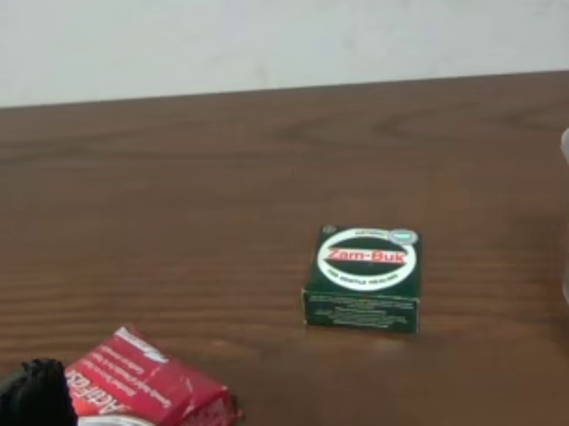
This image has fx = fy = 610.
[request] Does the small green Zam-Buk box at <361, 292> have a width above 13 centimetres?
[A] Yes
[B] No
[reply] B
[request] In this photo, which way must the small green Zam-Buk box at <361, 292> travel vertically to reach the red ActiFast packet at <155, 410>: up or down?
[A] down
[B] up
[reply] A
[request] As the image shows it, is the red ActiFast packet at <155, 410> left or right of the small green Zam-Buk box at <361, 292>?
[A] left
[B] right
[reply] A
